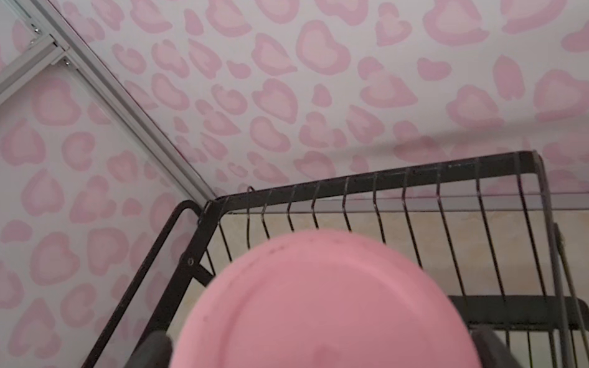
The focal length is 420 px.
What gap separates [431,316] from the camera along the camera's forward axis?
8.7 centimetres

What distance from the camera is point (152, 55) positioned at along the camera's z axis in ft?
2.059

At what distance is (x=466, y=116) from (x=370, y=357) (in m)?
0.450

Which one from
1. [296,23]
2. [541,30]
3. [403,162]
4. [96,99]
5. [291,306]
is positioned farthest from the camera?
[96,99]

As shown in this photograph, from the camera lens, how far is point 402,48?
447 millimetres

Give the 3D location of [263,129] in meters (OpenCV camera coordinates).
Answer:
(-0.047, -0.082, 0.652)

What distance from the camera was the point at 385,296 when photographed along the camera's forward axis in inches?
3.55

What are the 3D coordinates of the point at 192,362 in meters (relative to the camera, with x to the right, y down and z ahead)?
(-0.019, 0.030, 0.085)

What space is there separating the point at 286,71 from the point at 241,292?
1.572ft

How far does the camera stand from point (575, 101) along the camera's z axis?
409mm

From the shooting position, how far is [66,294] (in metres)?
0.690

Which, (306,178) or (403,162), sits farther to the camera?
(306,178)

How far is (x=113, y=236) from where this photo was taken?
0.745 meters

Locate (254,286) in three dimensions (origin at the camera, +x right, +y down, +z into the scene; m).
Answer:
(-0.008, 0.020, 0.092)

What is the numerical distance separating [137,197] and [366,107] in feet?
1.509

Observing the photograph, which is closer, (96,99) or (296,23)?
(296,23)

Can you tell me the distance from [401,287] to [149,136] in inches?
28.94

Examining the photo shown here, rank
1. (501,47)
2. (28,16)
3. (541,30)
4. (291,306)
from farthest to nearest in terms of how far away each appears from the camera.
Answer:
(28,16)
(501,47)
(541,30)
(291,306)

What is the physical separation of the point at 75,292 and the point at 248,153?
0.333m

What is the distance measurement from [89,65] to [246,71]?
11.24 inches

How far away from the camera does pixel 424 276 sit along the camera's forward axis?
9.4cm

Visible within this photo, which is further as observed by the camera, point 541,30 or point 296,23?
point 296,23

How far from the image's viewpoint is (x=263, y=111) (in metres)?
0.620
